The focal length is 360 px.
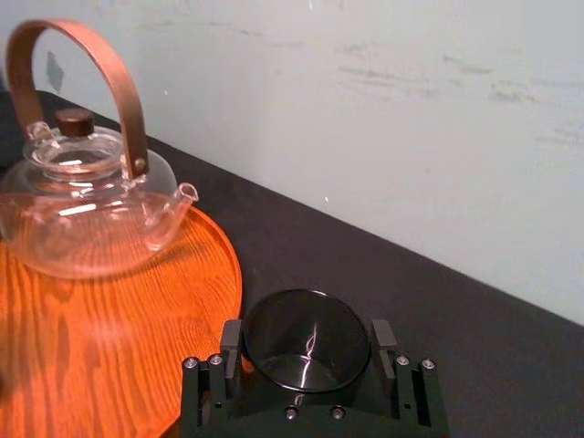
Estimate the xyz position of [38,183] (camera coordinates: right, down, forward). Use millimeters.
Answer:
(-193, -31, 269)

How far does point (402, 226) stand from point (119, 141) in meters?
0.28

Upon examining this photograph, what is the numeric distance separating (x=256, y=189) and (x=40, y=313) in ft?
0.88

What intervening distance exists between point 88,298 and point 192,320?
3.35 inches

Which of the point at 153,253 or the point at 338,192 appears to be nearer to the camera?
the point at 153,253

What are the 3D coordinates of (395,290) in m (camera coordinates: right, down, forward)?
(0.091, 0.060, 0.324)

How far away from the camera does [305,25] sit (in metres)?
0.36

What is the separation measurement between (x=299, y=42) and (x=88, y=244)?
280 mm

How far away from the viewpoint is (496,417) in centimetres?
23.0

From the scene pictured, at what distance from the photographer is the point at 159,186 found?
0.973ft

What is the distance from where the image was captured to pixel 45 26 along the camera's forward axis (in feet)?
0.79

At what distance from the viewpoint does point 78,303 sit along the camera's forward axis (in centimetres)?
27.2

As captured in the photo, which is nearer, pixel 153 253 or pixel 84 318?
pixel 84 318

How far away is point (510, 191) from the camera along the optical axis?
12.21 inches

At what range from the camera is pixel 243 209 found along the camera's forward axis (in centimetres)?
41.9

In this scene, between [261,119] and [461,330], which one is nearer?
[461,330]

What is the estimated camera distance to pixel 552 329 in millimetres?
300
